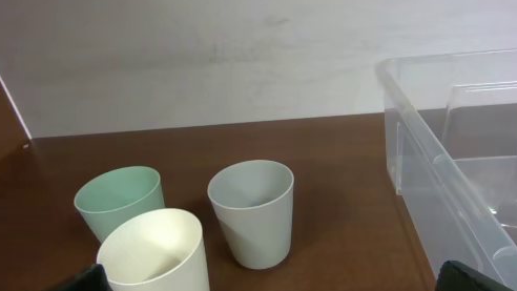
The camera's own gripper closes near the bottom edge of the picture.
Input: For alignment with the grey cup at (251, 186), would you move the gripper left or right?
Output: Left
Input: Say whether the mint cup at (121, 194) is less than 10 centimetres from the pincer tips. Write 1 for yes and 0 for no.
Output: 0
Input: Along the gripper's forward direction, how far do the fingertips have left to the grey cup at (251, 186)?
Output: 22.8 centimetres
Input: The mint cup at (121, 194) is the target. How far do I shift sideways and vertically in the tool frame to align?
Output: Left by 16.3 centimetres and down by 11.7 centimetres
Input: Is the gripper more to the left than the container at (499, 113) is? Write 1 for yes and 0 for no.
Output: 1
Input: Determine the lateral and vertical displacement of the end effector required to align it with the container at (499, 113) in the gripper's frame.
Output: Right by 27.3 centimetres and down by 5.9 centimetres
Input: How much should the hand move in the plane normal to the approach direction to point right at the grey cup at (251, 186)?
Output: Left by 2.5 centimetres and down by 10.3 centimetres
